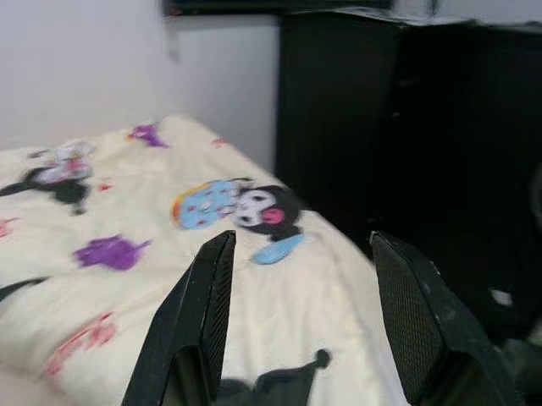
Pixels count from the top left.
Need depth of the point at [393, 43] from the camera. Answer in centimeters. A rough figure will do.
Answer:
About 79 cm.
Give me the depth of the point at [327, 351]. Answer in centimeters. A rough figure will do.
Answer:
About 37 cm.
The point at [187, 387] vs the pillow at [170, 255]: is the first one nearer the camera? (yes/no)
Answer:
Yes.
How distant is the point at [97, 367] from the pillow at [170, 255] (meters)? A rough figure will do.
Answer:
About 0.22 m.
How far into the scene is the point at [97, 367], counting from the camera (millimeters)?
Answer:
About 368 mm.
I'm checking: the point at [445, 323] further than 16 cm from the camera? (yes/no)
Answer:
No.
